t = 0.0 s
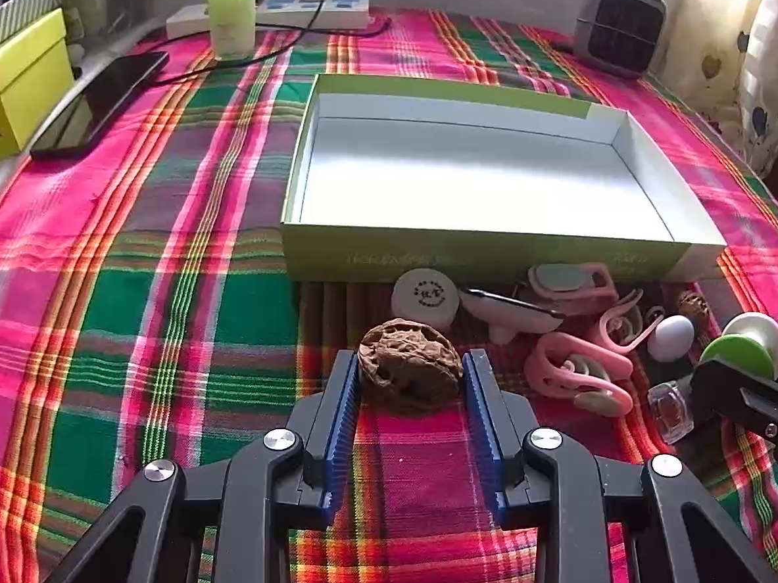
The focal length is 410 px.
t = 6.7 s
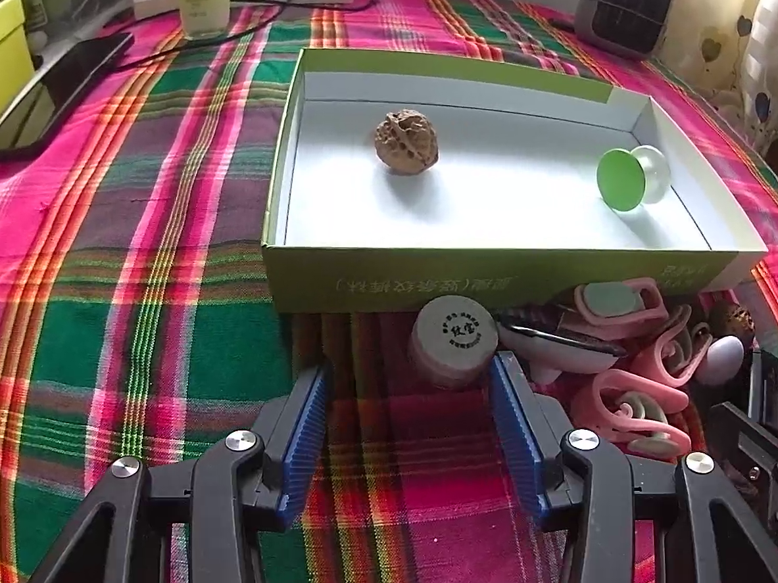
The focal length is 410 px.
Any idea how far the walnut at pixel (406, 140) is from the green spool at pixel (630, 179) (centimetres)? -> 11.7
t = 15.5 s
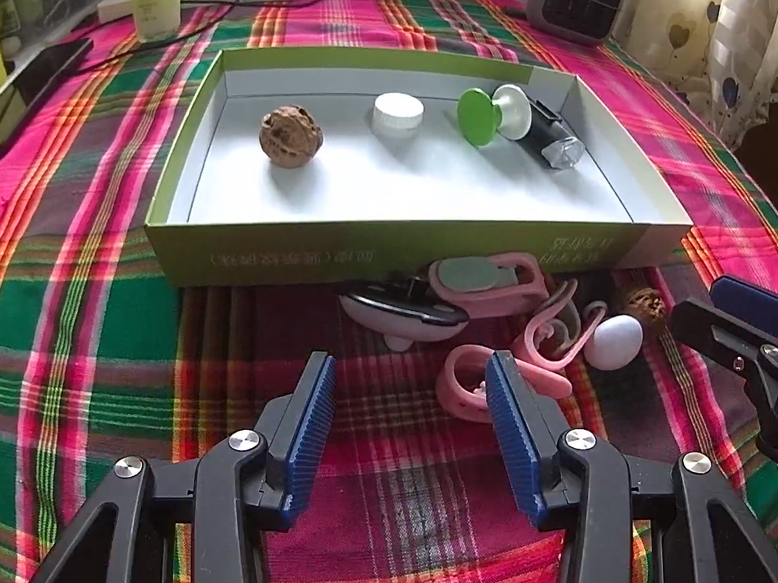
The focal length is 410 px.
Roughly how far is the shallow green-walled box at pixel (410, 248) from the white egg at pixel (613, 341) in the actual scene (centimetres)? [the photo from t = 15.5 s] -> 8.6
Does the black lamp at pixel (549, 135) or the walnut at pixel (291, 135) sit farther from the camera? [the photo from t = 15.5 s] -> black lamp
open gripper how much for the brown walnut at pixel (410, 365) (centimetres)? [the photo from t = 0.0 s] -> 2.7
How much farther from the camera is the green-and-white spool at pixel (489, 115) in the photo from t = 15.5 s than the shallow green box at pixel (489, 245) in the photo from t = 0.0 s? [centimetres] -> 4.5
